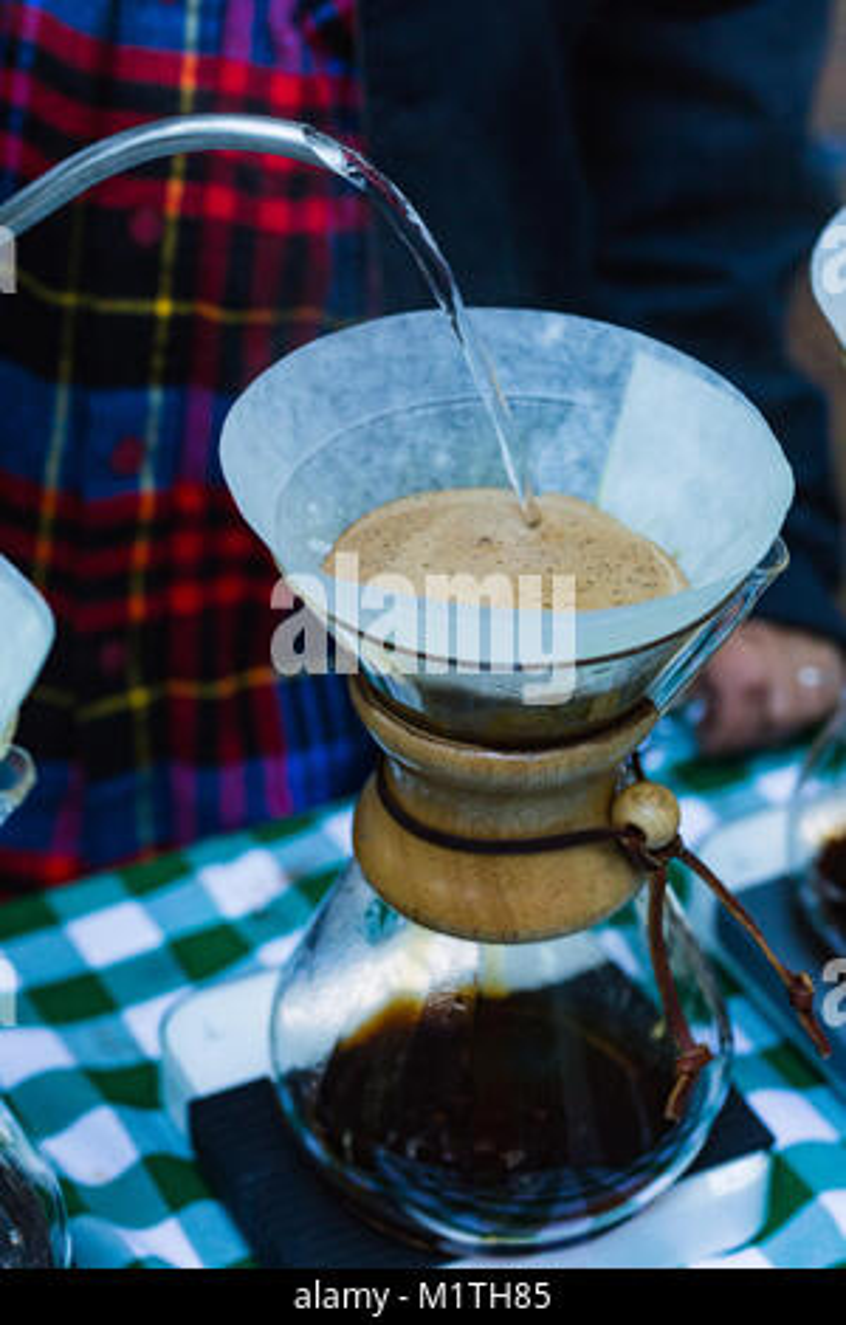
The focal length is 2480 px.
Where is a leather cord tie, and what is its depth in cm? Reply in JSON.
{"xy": [658, 928], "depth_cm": 67.6}
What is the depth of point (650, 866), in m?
0.673
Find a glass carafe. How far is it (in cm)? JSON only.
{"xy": [492, 1072], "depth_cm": 69.4}
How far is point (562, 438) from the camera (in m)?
0.715
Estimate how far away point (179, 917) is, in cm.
88.7
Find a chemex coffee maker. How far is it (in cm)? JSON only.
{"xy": [511, 785], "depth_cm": 65.1}
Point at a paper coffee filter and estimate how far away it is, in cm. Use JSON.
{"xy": [449, 441], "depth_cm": 71.8}
